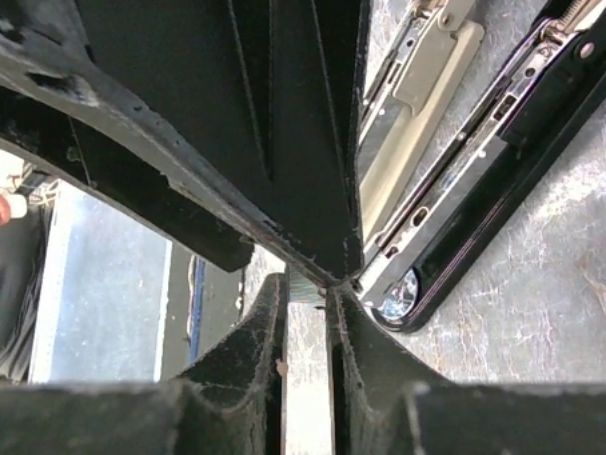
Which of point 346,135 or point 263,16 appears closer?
point 263,16

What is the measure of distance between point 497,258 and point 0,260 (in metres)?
0.94

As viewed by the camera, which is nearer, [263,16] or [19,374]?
[263,16]

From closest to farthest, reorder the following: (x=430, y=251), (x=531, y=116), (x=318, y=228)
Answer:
(x=318, y=228) < (x=531, y=116) < (x=430, y=251)

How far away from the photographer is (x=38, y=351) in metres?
0.76

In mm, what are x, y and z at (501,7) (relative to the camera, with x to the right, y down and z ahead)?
(93, -103, 240)

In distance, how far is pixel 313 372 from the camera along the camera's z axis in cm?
29.9

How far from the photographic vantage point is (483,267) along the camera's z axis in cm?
22.4

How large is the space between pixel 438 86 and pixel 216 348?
0.649 feet

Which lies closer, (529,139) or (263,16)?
(263,16)

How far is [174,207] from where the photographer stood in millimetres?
147

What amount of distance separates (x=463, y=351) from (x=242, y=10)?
0.18 metres

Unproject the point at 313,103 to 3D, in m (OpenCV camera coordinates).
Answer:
(0.002, -0.027, 0.114)

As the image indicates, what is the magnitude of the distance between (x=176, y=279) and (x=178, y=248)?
27mm

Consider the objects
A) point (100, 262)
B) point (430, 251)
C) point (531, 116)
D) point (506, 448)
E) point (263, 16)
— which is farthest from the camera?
point (100, 262)

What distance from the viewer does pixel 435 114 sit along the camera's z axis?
25.4 centimetres

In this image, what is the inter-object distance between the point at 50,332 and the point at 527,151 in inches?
27.82

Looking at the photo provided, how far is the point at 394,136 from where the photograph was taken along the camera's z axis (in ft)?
0.86

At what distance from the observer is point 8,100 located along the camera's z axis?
12.0 centimetres

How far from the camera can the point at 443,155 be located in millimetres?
215

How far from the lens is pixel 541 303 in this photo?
20.1cm

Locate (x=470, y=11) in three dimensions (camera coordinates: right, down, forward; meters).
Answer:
(0.083, -0.107, 0.253)

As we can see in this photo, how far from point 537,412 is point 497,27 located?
0.24 meters
